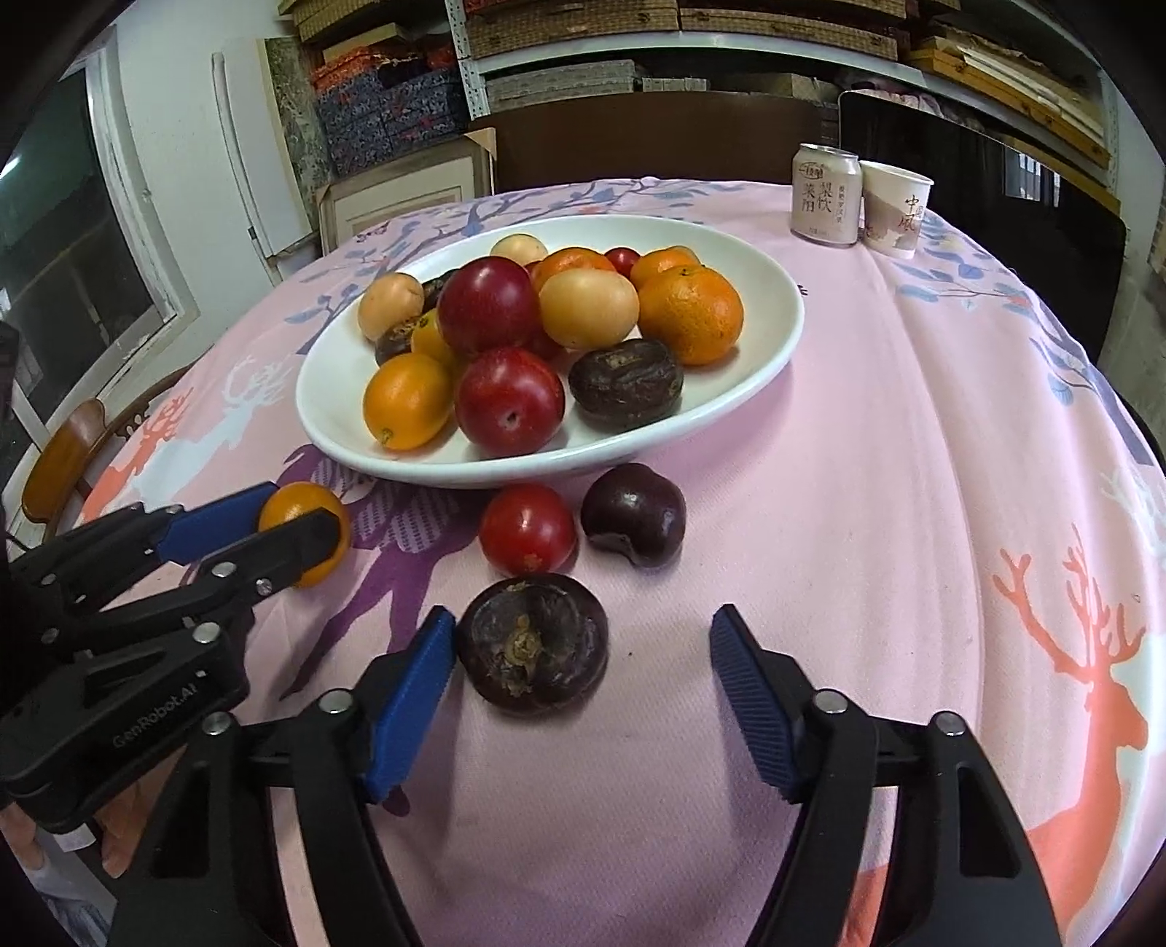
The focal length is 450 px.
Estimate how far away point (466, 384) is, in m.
0.147
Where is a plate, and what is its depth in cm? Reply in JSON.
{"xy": [337, 369], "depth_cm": 21.2}
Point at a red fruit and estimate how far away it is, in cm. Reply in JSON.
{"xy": [511, 402], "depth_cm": 14.3}
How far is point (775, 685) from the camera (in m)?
0.077
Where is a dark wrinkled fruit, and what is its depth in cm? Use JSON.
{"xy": [532, 639], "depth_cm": 10.9}
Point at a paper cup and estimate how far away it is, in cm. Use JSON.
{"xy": [896, 195], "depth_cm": 24.7}
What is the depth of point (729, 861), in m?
0.080
